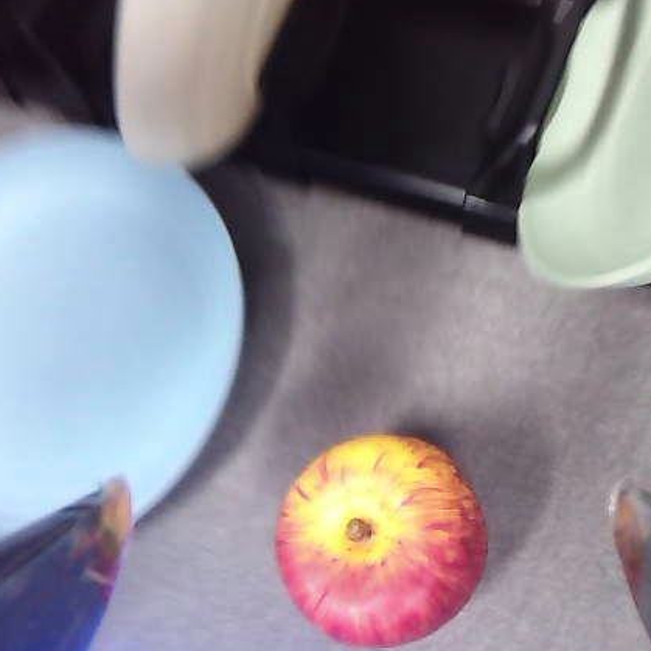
Estimate the distance between the camera and the blue plate. Report lengths in centimeters. Answer in JSON.
Answer:
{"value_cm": 33.4}
The apple width? Report lengths in centimeters. Answer in JSON.
Answer:
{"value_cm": 6.7}
The rack located at (x=401, y=111) is how far from the apple located at (x=382, y=536)? Report lengths in centimeters. Answer in JSON.
Answer:
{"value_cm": 19.7}
Work out how far the rack is from the camera's viewpoint. Report lengths in centimeters. Answer in JSON.
Answer:
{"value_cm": 32.0}
Looking at this photo, what's the depth of the apple? Report lengths in centimeters. Answer in JSON.
Answer:
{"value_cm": 22.1}
